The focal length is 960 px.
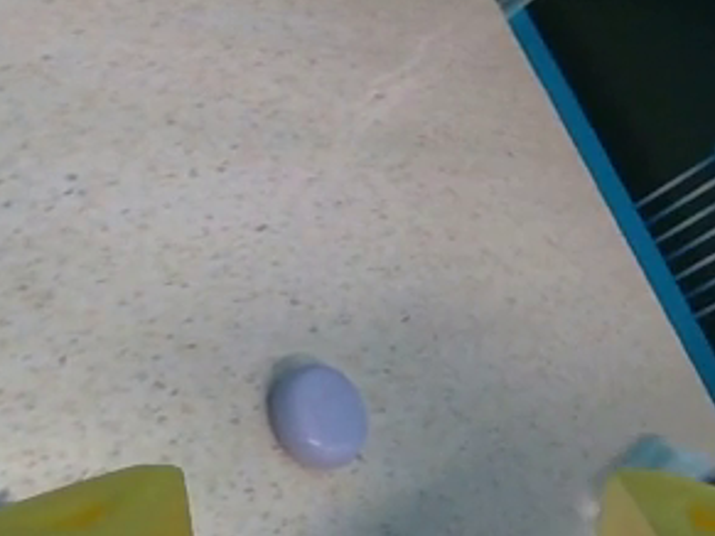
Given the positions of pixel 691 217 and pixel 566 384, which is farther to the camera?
pixel 691 217

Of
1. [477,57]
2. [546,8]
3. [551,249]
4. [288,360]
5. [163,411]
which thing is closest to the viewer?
[163,411]

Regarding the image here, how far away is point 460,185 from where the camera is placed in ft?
2.19

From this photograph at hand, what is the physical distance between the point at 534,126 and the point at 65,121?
0.44 metres

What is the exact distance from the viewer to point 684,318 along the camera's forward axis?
32.31 inches

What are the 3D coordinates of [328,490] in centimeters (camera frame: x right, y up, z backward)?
(-1.4, -10.2, -45.9)

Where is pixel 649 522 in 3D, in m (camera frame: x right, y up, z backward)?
(0.024, -0.020, -0.079)

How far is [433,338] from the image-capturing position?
0.56m

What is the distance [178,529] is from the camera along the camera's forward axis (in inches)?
3.60

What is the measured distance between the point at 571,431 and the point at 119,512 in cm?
55.6

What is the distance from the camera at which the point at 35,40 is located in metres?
0.47

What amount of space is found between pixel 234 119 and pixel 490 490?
0.818ft

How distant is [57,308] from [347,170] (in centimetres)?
23.0

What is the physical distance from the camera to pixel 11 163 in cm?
42.7

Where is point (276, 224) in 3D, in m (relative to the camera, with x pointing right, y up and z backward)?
(-0.044, 0.024, -0.523)

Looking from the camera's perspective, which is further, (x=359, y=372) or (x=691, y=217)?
(x=691, y=217)

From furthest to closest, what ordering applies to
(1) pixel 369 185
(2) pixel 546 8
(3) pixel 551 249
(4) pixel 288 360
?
1. (2) pixel 546 8
2. (3) pixel 551 249
3. (1) pixel 369 185
4. (4) pixel 288 360

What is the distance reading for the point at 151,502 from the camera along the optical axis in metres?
0.09

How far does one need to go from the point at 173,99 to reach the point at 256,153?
56mm

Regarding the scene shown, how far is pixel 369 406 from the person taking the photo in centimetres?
50.4

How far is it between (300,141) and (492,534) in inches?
9.66

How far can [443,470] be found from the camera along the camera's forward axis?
1.696ft

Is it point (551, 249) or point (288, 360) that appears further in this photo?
point (551, 249)
